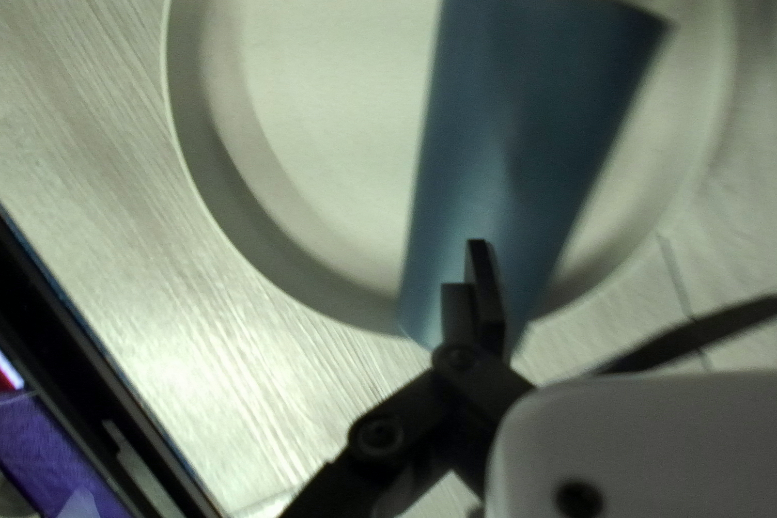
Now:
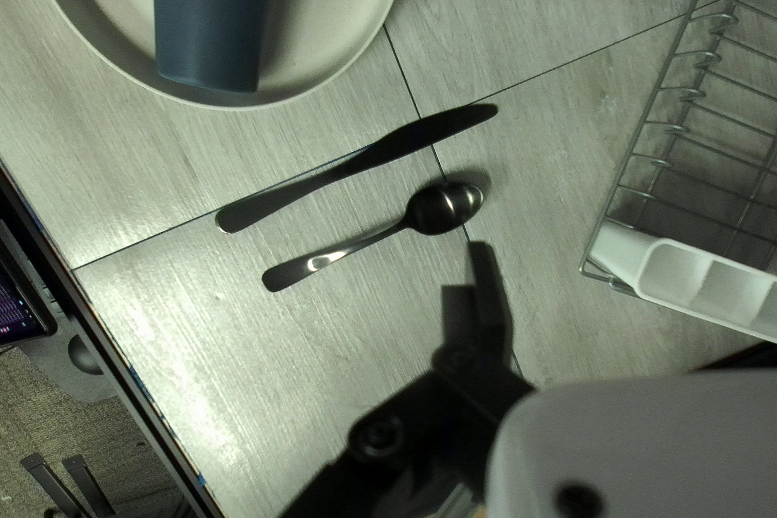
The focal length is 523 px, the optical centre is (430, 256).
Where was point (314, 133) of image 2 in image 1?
[547, 348]
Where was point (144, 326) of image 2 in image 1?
out of view
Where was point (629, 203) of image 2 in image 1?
out of view
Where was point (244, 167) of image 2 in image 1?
hidden
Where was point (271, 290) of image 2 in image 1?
out of view
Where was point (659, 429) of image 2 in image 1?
on the gripper
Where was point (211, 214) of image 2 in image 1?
hidden
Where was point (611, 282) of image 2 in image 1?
out of view
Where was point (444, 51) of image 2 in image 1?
[734, 231]
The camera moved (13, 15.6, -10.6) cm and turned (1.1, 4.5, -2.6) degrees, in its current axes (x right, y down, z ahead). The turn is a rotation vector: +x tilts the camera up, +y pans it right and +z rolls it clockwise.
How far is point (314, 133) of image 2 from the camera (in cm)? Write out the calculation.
Match in image 1: (547, 348)
Lens distortion: small
With the camera's turn undone = (547, 348) rotated by (-1.1, -4.5, 2.6) degrees = (500, 361)
Parallax in y = 361 - 133 = 228 px
Pixels from centre = 361 - 256 = 105 px
Depth = (focal length · move down - pixels from centre · move ahead) / parallax = (523 · 15.6 - 105 · (-10.6)) / 228 = (8158.8 - (-1113)) / 228 = 9271.8 / 228 = 40.7 cm
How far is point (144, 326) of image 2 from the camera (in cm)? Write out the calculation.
Match in image 1: out of view, so can't triangulate
Estimated depth ≈ 43.3 cm
